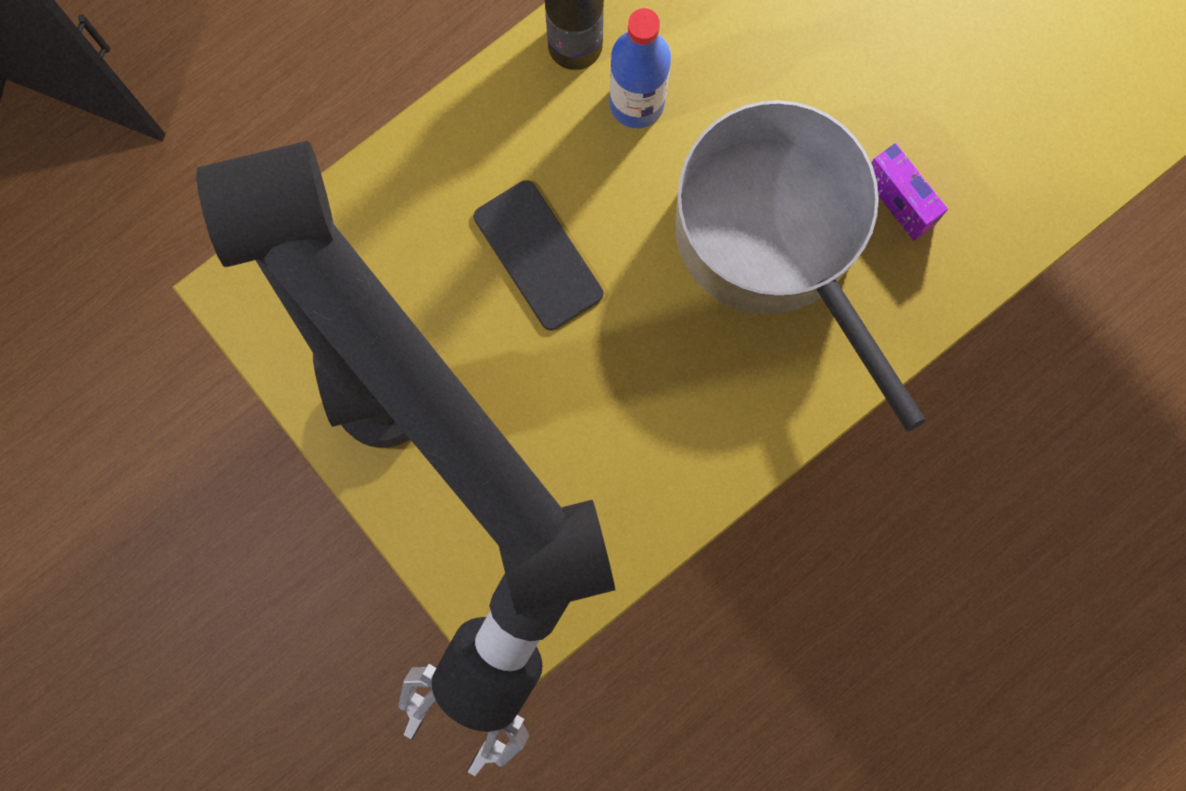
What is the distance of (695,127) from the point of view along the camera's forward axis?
5.911ft

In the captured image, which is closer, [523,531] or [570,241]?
[523,531]

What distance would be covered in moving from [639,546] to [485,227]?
0.375m

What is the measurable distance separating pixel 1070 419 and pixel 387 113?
3.965 ft

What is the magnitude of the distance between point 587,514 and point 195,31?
1.741 metres

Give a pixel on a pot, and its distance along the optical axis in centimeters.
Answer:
(784, 220), 178.3 centimeters

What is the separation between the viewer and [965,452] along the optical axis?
2.665m

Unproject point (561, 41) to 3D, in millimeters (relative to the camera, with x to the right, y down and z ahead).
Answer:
(-33, -367, 1734)

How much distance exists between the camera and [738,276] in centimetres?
177.4

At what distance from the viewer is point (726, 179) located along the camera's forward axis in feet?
5.870

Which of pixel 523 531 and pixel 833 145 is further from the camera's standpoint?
pixel 833 145

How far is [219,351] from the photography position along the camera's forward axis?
2686 millimetres

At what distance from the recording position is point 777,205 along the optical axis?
5.857 ft

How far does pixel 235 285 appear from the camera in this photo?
177.5 cm

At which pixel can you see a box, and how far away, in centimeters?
[906, 193], 172.0 centimeters

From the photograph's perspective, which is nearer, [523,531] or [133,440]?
[523,531]

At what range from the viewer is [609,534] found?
68.41 inches

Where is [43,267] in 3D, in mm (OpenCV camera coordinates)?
(-888, -207, 2706)

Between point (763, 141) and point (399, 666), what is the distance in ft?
3.864
